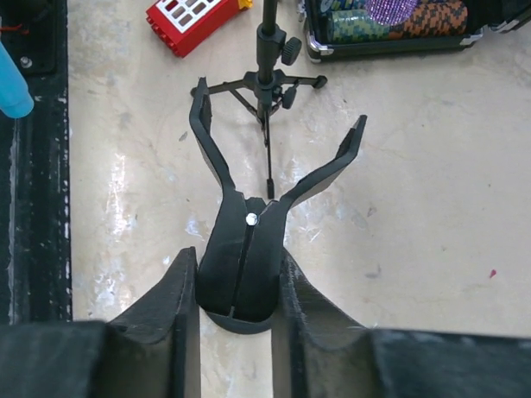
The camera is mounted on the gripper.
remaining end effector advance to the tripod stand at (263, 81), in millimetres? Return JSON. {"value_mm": 249}
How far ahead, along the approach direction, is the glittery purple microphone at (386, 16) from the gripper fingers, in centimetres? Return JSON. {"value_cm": 38.9}
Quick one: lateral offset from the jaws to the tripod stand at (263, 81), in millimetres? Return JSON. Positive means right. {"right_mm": 23}
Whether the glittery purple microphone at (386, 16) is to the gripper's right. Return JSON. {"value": true}
